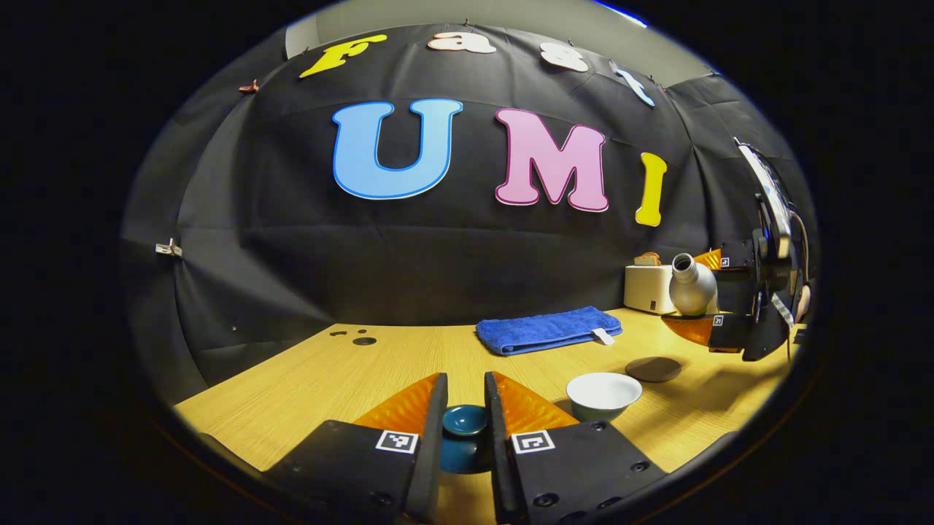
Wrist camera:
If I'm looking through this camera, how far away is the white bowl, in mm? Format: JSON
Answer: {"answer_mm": 180}
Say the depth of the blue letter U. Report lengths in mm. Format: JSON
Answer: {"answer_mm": 454}
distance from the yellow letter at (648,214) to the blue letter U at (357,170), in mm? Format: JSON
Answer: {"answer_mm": 901}
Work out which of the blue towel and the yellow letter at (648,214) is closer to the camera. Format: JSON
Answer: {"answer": "blue towel"}
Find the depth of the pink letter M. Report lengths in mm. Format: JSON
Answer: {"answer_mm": 500}
